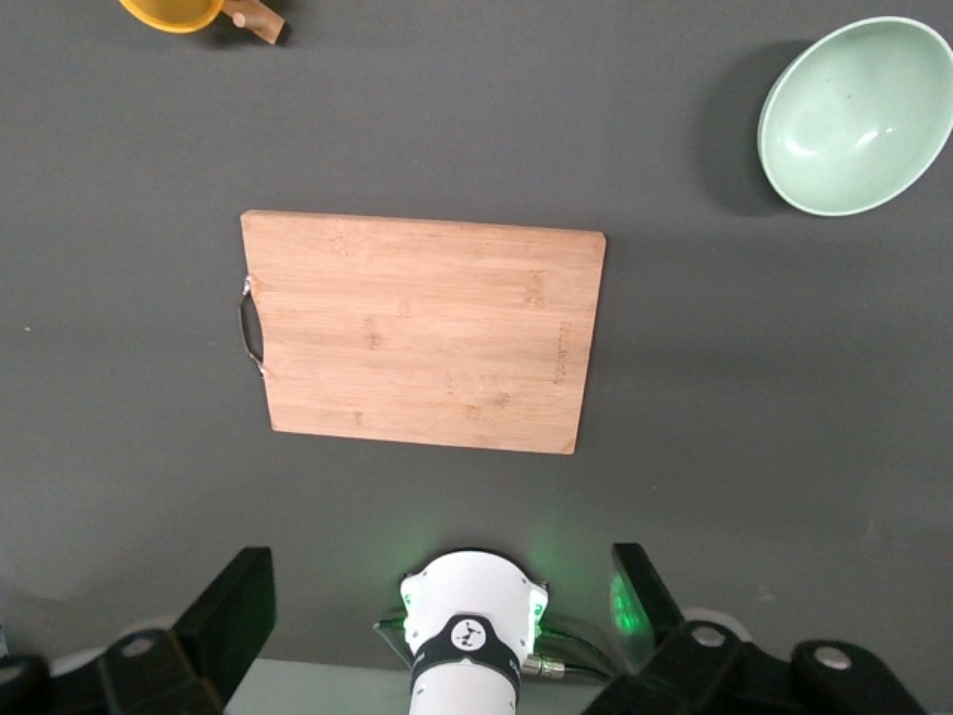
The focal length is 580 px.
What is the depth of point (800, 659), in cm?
9.7
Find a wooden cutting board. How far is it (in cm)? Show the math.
Position in the image: (411, 331)
Opposite edges: (261, 320), (589, 343)
Size in pixels = sqrt((589 - 261)**2 + (343 - 320)**2) = 329 px
Real size ~ 32.3 cm
Distance = focal length * real size / size in pixels = 580 * 32.3 / 329 = 56.9 cm
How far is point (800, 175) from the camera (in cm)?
46.5
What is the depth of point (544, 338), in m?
0.558
